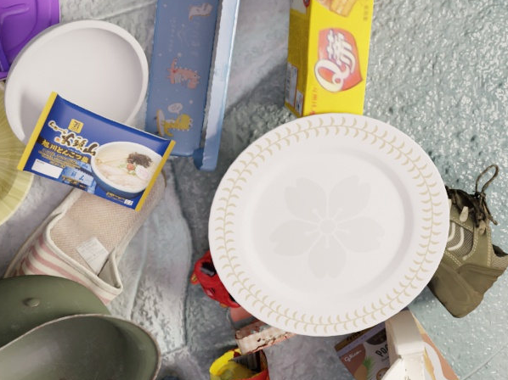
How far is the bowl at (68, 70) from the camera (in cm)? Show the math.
Edges: (5, 82), (148, 82)
True size ≈ 14.1 cm
Apparent size = 148 - 5 = 143 px
Focal length ≈ 780 px
Depth = focal length * true size / apparent size = 780 * 14.1 / 143 = 76.9 cm
